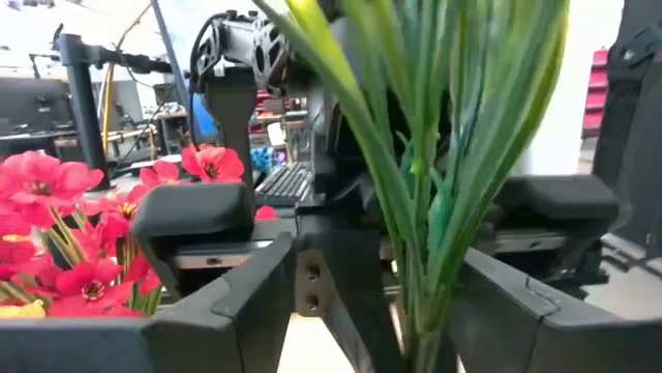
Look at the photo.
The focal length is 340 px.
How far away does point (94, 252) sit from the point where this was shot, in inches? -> ~7.1 inches
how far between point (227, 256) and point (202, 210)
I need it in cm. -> ~2.4 centimetres
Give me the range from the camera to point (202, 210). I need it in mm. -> ~113 millimetres
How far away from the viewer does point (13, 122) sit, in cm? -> ~320.9 centimetres
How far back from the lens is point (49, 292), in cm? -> ~16.8 centimetres
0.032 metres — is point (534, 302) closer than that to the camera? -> No
